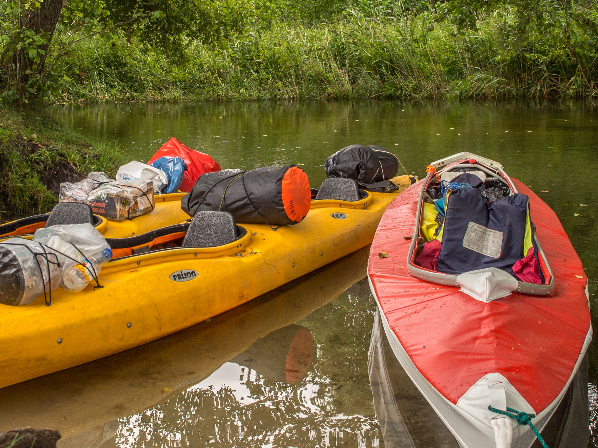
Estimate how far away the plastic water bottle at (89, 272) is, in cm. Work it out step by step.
Endpoints: (104, 248), (80, 291)
True size ~ 30.2 cm
Size in the image = sqrt((104 - 80)**2 + (291 - 248)**2) = 49 px
Focal length ~ 640 px
Depth = focal length * true size / size in the image = 640 * 30.2 / 49 = 394.4 cm
